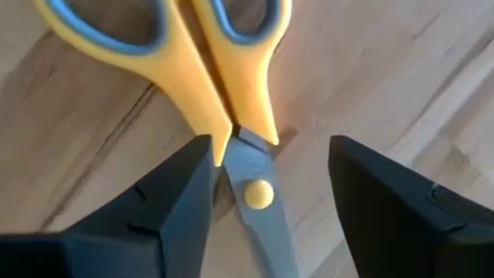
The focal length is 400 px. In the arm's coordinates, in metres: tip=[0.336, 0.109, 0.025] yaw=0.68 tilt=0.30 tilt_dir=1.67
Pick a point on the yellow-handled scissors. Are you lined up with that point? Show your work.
Yellow-handled scissors: at (237, 68)
Going straight down, the gripper lands at: (257, 129)
Gap right in the picture ≈ -0.006 m
Gap up in the picture ≈ 0.021 m
Picture right, in the arm's axes = (cos(yaw), sin(yaw)) = (cos(0.68), sin(0.68)) = (0.778, 0.629)
Picture up, in the arm's axes = (-sin(yaw), cos(yaw)) = (-0.629, 0.778)
Move = gap right * picture right + gap up * picture up = -0.006 * (0.778, 0.629) + 0.021 * (-0.629, 0.778) = (-0.018, 0.013) m
Target = tip + move = (0.336, 0.109) + (-0.018, 0.013) = (0.318, 0.122) m
Length of the move = sqrt((-0.018)^2 + 0.013^2) = 0.022 m
Lined up (within 0.02 m)? 0.022 >= 0.02, so no
